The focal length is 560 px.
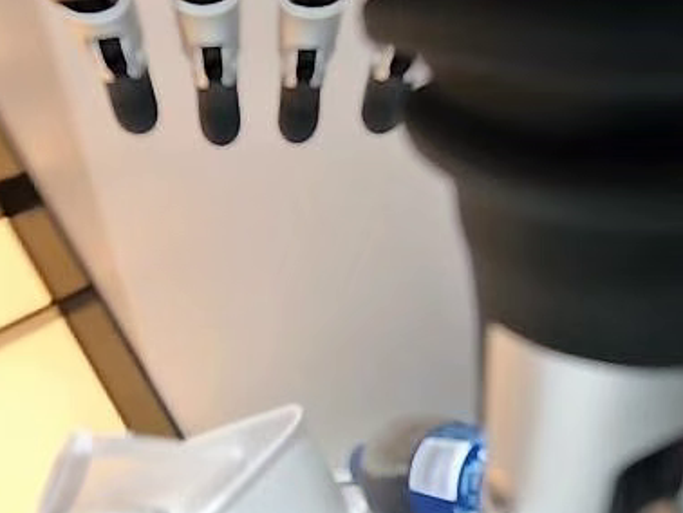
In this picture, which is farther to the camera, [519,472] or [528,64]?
[519,472]

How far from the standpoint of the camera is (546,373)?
71 millimetres

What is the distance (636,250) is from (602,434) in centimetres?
2.6

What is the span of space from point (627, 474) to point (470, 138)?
48mm

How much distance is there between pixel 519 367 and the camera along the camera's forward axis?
0.242 feet

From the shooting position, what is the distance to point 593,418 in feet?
0.236

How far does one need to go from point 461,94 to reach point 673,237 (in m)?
0.025

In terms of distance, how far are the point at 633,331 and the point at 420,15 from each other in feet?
0.131

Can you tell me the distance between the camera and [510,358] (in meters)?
0.074

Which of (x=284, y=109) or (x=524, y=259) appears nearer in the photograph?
(x=524, y=259)

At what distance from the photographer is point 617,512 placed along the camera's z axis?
0.256ft

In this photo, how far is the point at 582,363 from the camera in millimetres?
68

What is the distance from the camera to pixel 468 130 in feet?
0.208

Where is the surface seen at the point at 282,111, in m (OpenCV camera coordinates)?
(-0.019, -0.045, 0.180)

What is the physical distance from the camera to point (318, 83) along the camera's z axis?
0.564 feet

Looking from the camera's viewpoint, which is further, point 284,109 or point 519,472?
point 284,109

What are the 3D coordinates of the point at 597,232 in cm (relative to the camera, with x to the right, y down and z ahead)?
(2.5, -0.2, 5.9)

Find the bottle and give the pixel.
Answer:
(449, 483)
